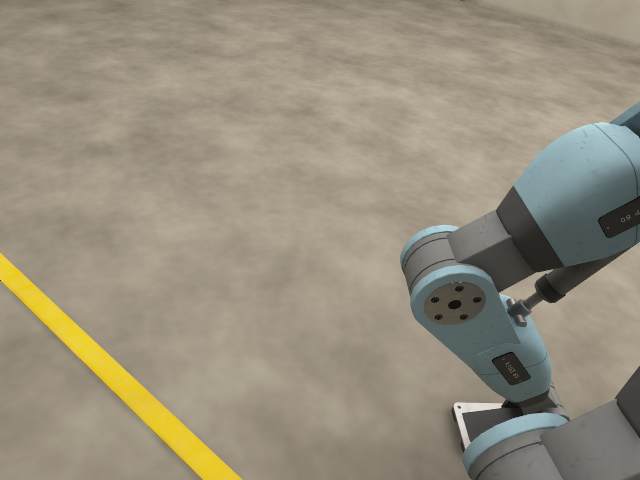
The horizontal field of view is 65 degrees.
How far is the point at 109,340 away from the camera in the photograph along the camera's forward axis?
120.2 cm

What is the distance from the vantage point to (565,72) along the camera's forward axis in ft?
10.22

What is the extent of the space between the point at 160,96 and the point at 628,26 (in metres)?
3.48

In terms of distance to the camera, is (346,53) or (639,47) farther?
(639,47)

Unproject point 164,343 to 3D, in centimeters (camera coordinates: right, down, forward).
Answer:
(-37.8, 25.2, 121.0)

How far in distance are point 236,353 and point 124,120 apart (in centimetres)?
131.1

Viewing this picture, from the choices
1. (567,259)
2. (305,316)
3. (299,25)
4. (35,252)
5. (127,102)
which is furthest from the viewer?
(299,25)

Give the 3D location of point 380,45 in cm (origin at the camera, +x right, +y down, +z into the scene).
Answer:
(38.7, -124.3, 317.9)

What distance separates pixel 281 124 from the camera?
2182 millimetres

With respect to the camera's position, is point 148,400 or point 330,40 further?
point 330,40

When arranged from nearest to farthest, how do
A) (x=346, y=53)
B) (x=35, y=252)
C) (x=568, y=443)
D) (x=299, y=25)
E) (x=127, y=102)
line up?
(x=568, y=443), (x=35, y=252), (x=127, y=102), (x=346, y=53), (x=299, y=25)

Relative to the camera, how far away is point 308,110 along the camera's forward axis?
2320 mm

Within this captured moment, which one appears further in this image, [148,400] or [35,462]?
[148,400]

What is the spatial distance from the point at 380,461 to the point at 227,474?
312mm

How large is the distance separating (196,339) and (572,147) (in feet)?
3.05

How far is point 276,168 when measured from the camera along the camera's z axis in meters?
1.89

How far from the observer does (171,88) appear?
7.757ft

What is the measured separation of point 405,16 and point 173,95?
88.32 inches

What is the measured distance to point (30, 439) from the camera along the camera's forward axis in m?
1.00

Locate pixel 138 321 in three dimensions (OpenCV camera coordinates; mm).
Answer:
(-458, 206, 1255)

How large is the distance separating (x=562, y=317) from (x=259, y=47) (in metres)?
2.29

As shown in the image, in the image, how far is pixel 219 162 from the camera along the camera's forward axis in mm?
1886

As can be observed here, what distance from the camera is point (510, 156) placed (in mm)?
2154
